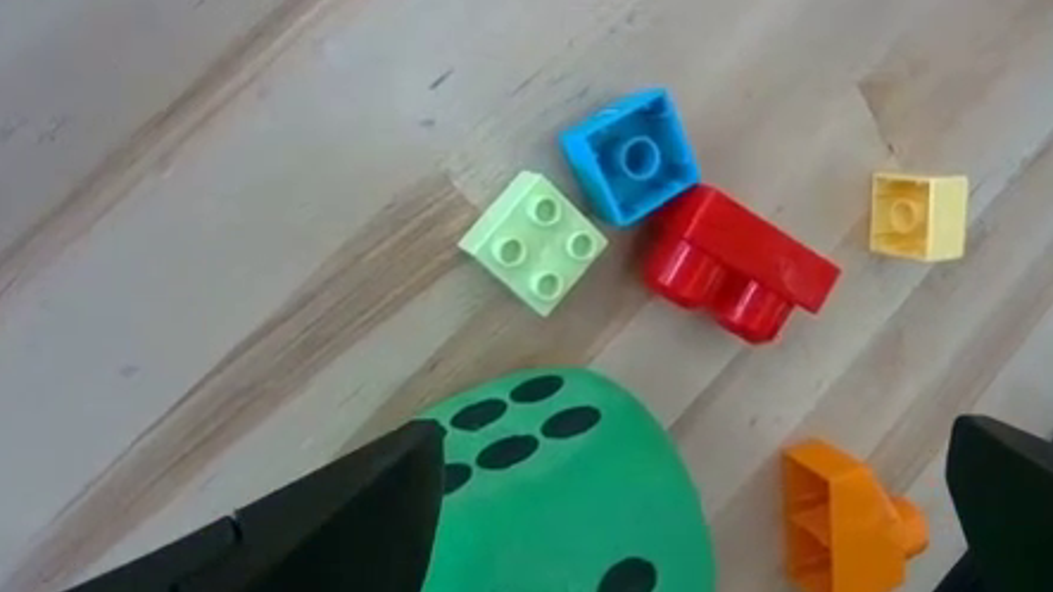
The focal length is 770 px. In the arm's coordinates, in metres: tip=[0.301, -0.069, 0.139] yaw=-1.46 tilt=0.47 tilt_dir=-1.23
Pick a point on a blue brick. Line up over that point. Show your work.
Blue brick: at (631, 155)
Spot straight below the gripper: (450, 269)
Offset right in the image ~ 0.056 m
Offset up in the image ~ 0.034 m
Image right, in the arm's axes = (cos(yaw), sin(yaw)) = (cos(-1.46), sin(-1.46)) = (0.111, -0.994)
Image up, in the arm's axes = (-sin(yaw), cos(yaw)) = (0.994, 0.111)
Move = offset right * image right + offset up * image up = 0.056 * (0.111, -0.994) + 0.034 * (0.994, 0.111) = (0.040, -0.052) m
Goal = tip + move = (0.301, -0.069) + (0.040, -0.052) = (0.341, -0.121) m
Length of the move = sqrt(0.040**2 + (-0.052)**2) = 0.066 m
Already lined up (within 0.02 m)? 0.066 >= 0.02, so no
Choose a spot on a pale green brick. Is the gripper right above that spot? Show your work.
Pale green brick: at (536, 238)
Spot straight below the gripper: (450, 269)
Offset right in the image ~ 0.022 m
Offset up in the image ~ 0.011 m
Image right, in the arm's axes = (cos(yaw), sin(yaw)) = (cos(-1.46), sin(-1.46)) = (0.111, -0.994)
Image up, in the arm's axes = (-sin(yaw), cos(yaw)) = (0.994, 0.111)
Move = offset right * image right + offset up * image up = 0.022 * (0.111, -0.994) + 0.011 * (0.994, 0.111) = (0.013, -0.021) m
Goal = tip + move = (0.301, -0.069) + (0.013, -0.021) = (0.314, -0.090) m
Length of the move = sqrt(0.013**2 + (-0.021)**2) = 0.025 m
Lined up (within 0.02 m)? 0.025 >= 0.02, so no
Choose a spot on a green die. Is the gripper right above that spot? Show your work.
Green die: at (555, 545)
Spot straight below the gripper: (450, 269)
Offset right in the image ~ 0.004 m
Offset up in the image ~ -0.057 m
Image right, in the arm's axes = (cos(yaw), sin(yaw)) = (cos(-1.46), sin(-1.46)) = (0.111, -0.994)
Image up, in the arm's axes = (-sin(yaw), cos(yaw)) = (0.994, 0.111)
Move = offset right * image right + offset up * image up = 0.004 * (0.111, -0.994) + (-0.057) * (0.994, 0.111) = (-0.056, -0.010) m
Goal = tip + move = (0.301, -0.069) + (-0.056, -0.010) = (0.245, -0.079) m
Length of the move = sqrt((-0.056)**2 + (-0.010)**2) = 0.057 m
Lined up (within 0.02 m)? 0.057 >= 0.02, so no
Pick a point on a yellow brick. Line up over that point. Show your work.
Yellow brick: at (918, 215)
Spot straight below the gripper: (450, 269)
Offset right in the image ~ 0.175 m
Offset up in the image ~ 0.010 m
Image right, in the arm's axes = (cos(yaw), sin(yaw)) = (cos(-1.46), sin(-1.46)) = (0.111, -0.994)
Image up, in the arm's axes = (-sin(yaw), cos(yaw)) = (0.994, 0.111)
Move = offset right * image right + offset up * image up = 0.175 * (0.111, -0.994) + 0.010 * (0.994, 0.111) = (0.029, -0.173) m
Goal = tip + move = (0.301, -0.069) + (0.029, -0.173) = (0.330, -0.242) m
Length of the move = sqrt(0.029**2 + (-0.173)**2) = 0.175 m
Already lined up (within 0.02 m)? 0.175 >= 0.02, so no
